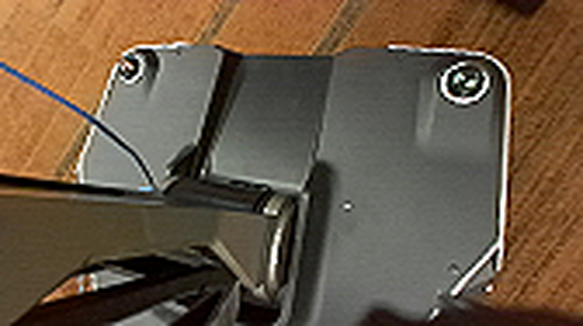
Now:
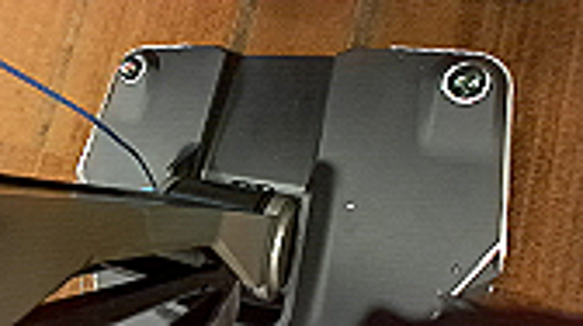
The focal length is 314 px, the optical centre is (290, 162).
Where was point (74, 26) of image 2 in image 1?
out of view
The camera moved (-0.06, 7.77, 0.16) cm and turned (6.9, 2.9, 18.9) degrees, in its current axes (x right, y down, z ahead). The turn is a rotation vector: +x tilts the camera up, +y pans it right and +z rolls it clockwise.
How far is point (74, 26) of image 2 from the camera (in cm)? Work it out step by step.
Match in image 1: out of view, so can't triangulate
Depth by eye: about 102.7 cm
